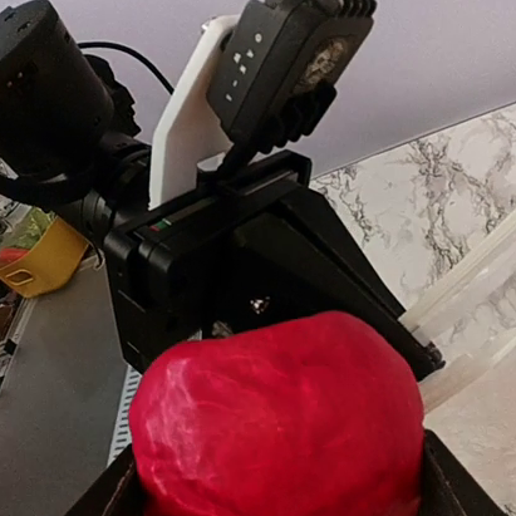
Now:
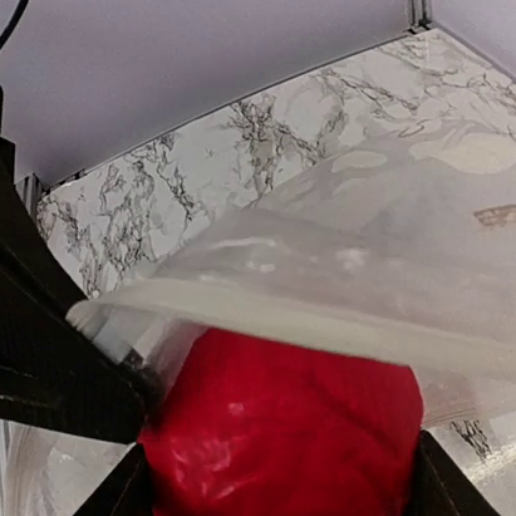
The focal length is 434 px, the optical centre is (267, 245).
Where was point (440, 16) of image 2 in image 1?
out of view
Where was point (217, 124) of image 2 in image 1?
[397, 160]
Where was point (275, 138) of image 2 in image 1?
[448, 175]
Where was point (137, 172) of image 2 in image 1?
hidden
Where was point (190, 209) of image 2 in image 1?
[368, 231]
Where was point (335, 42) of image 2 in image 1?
[505, 88]
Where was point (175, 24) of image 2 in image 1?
[359, 65]
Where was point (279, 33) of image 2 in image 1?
[454, 78]
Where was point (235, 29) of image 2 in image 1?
[414, 73]
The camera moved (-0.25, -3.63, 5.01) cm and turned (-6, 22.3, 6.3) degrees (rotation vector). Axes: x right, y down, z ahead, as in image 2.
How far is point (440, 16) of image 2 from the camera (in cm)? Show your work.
In image 1: out of view, so can't triangulate
Depth by eye ≈ 63.3 cm
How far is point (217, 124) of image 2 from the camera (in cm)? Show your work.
In image 1: (397, 160)
Lens distortion: too large to triangulate
Depth by eye ≈ 59.4 cm
